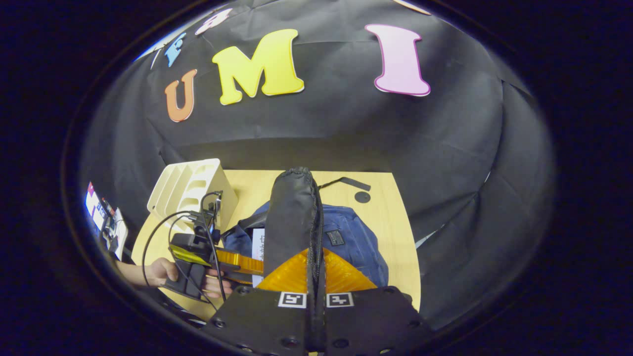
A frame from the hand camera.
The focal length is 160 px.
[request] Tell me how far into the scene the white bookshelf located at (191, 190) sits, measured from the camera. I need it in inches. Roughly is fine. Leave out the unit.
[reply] 16
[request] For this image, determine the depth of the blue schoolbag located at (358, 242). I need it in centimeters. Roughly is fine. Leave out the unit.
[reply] 38
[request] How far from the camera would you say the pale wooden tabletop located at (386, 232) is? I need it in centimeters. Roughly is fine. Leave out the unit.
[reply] 43
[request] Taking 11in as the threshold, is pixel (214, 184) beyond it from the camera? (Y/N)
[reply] Y
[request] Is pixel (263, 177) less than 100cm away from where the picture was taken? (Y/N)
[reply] Y
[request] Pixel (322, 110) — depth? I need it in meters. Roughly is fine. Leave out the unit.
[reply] 0.45
